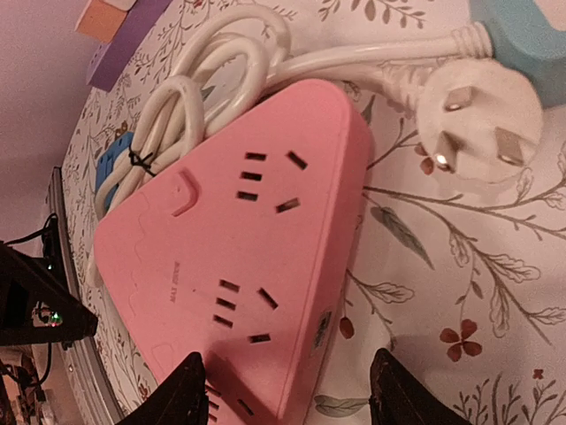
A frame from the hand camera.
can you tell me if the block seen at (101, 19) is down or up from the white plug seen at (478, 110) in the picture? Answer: up
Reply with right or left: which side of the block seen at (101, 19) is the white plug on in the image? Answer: right
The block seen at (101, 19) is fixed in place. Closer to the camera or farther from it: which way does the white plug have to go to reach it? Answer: farther
